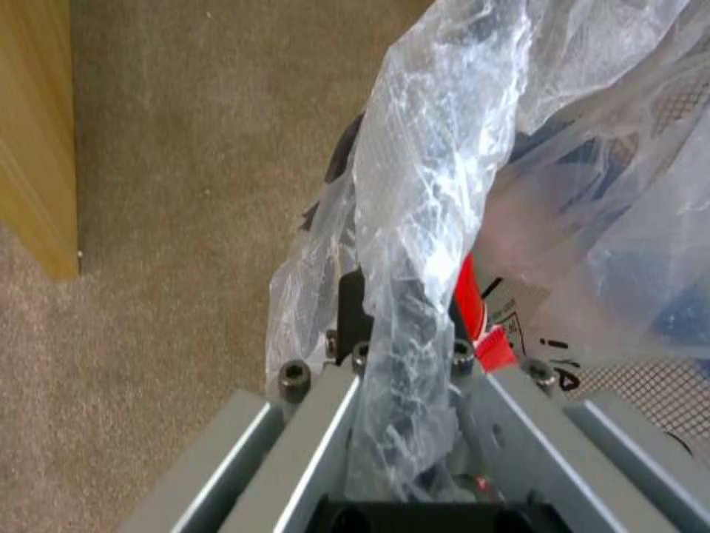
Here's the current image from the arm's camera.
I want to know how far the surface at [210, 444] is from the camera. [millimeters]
71 mm.
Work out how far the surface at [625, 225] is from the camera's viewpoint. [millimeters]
203 mm.
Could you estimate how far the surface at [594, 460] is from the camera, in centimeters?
6.6 cm.
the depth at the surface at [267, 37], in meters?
0.597 m.
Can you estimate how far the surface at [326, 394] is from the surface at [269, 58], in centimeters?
59.2 cm.
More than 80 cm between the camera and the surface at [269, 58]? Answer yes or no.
No.
